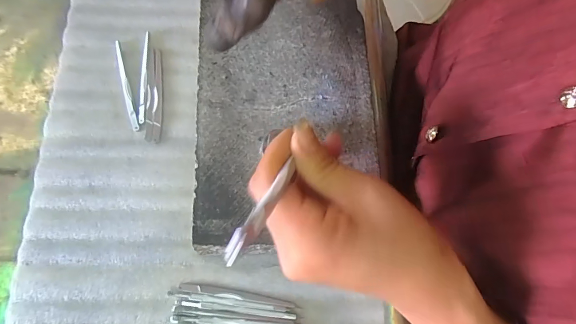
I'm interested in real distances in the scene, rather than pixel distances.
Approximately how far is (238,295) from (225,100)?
16.9 cm

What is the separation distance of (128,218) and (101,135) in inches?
3.42

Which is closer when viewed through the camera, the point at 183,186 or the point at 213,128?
the point at 213,128

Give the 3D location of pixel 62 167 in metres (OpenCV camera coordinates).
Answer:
(-0.212, 0.005, 0.317)

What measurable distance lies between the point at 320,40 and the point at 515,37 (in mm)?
154

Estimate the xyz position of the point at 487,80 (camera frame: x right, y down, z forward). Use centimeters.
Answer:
(12.4, -5.1, 21.1)

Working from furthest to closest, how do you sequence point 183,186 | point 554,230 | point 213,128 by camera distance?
point 183,186
point 213,128
point 554,230

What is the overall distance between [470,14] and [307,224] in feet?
0.571

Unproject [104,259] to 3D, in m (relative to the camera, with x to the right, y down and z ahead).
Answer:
(-0.163, 0.087, 0.299)

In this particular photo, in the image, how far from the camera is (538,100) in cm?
18.2

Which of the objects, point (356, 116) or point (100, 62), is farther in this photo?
point (100, 62)

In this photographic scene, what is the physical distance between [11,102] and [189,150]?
18.8 centimetres

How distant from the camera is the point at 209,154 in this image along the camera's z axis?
0.272m

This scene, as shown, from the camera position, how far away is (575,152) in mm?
175

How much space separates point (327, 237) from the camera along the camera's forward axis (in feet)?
0.519

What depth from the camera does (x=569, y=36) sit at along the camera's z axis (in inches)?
7.00

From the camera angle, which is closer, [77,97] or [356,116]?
[356,116]

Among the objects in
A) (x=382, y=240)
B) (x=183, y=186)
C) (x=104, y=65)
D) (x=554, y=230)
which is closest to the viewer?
(x=382, y=240)

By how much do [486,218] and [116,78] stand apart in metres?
0.351

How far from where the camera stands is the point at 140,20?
36.5 centimetres

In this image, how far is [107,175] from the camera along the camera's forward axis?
31.8 cm

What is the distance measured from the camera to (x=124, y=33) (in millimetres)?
361

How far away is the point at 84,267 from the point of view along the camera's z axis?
11.67 inches
